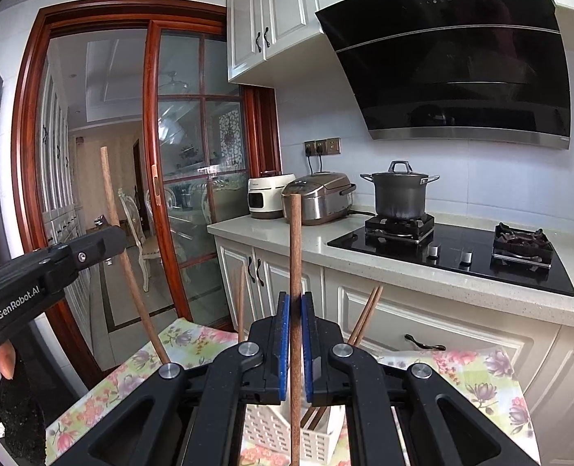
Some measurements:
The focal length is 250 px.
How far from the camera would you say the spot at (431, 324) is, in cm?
55.8 centimetres
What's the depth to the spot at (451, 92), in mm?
659 millimetres
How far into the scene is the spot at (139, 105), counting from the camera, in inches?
147.1 inches
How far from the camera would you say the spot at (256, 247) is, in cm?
103.0 centimetres
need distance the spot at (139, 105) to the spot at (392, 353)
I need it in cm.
519.8 centimetres
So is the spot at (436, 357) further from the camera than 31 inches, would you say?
No
